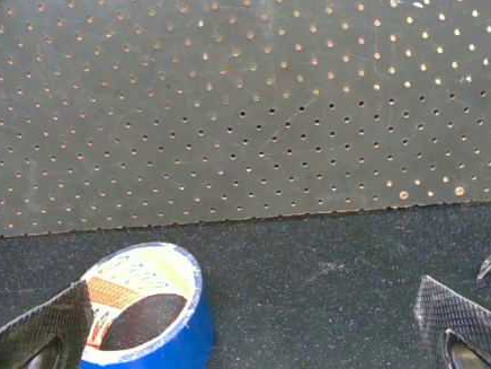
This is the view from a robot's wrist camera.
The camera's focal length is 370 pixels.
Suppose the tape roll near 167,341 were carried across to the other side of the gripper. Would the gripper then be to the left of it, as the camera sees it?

yes

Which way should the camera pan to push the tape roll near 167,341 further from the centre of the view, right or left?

right

